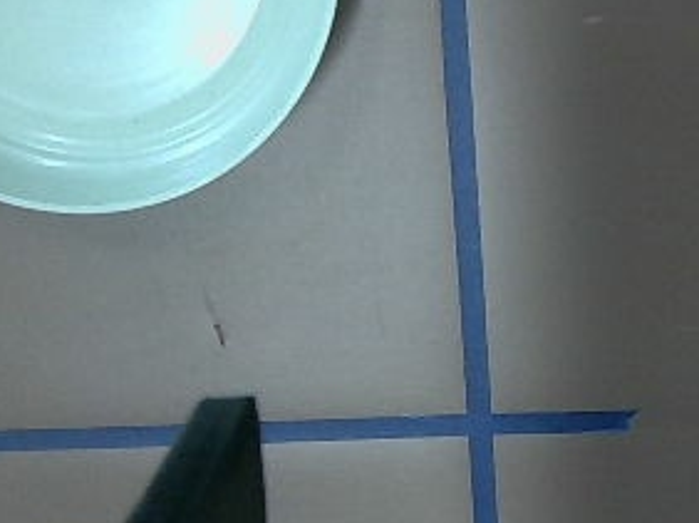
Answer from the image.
- I'd like the distance from the camera to the spot at (536, 355). I need it in inches. Answer in a sentence.
- I'd say 18.0 inches.
- Tell me the distance from the viewpoint to the spot at (8, 273). I need it in inches. Answer in a sentence.
- The spot at (8, 273) sits about 18.9 inches away.
- Could you estimate how far the spot at (665, 187) is from the camera in inches? Tell me briefly.
- Roughly 16.6 inches.
- If I'm looking through this camera, how far away is the spot at (695, 122) in inches? Answer in a sentence.
- It's 16.2 inches away.
- I need the actual distance from the spot at (157, 78) to the spot at (536, 355), not the on-screen one. I need it in inches. Tell me briefly.
- Best guess: 7.0 inches.
- What distance is the spot at (241, 38) from the camera at in inches? Tell me briefly.
- Looks like 16.5 inches.
- Tell me how far into the scene the spot at (157, 78) sits, measured from the camera. I need it in inches. Tell me briefly.
- 17.0 inches from the camera.
- What's the depth of the spot at (147, 412) in this frame in inches? Tell me briefly.
- Maybe 19.5 inches.
